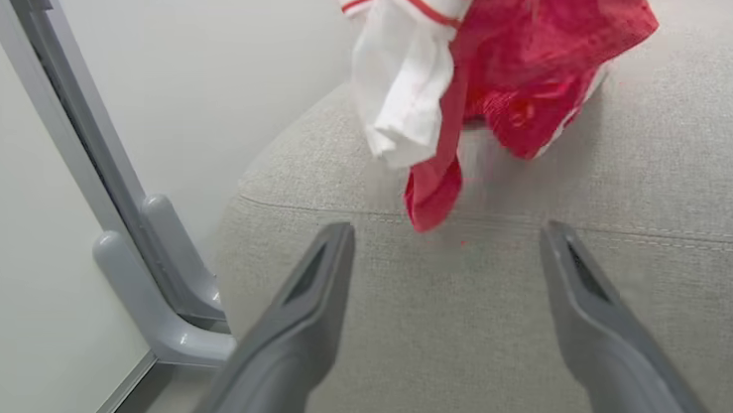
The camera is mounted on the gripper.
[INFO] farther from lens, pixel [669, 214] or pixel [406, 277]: pixel [406, 277]
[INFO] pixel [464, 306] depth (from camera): 12.4 inches
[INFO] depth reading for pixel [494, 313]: 12.0 inches
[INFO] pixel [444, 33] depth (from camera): 7.0 inches
